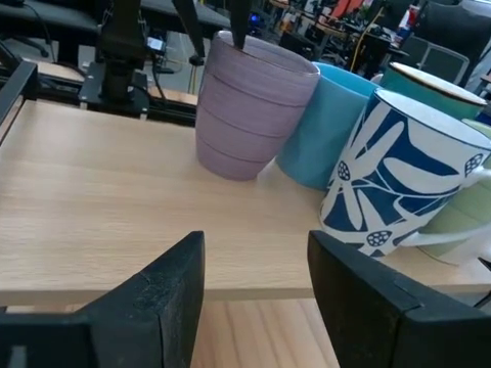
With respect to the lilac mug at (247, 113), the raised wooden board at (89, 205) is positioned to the left in the frame.
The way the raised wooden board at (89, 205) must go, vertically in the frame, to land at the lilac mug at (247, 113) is up.
